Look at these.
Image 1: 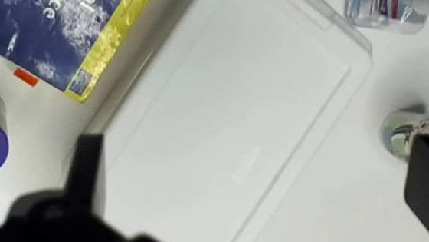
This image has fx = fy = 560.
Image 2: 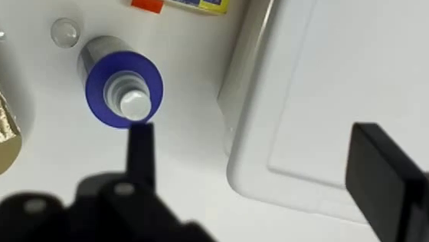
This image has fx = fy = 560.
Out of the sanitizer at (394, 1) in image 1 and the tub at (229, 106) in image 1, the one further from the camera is the sanitizer.
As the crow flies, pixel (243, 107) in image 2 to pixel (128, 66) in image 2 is 9.6 centimeters.
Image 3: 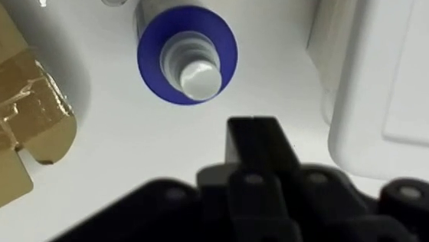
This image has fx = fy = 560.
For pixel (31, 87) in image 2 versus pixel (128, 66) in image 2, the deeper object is pixel (31, 87) in image 2.
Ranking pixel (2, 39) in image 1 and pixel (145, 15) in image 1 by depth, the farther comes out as pixel (145, 15) in image 1.
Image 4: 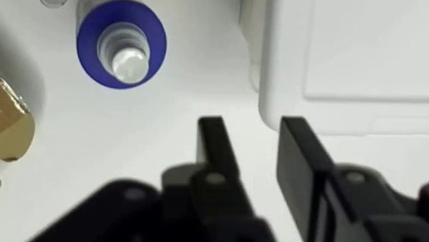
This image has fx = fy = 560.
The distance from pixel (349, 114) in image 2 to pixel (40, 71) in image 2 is 25.1 centimeters.
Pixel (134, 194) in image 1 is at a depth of 54.6 centimeters.
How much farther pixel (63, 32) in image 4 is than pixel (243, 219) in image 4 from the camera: 31.5 centimeters.
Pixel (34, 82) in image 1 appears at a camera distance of 57.1 centimeters.
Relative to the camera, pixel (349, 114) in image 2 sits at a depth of 43.2 centimeters.
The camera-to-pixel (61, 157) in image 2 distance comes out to 48.4 centimeters.
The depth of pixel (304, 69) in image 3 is 44.0 centimeters.
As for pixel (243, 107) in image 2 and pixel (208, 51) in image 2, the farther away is pixel (208, 51) in image 2.
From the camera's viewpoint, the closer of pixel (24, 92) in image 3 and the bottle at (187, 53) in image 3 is the bottle at (187, 53) in image 3.
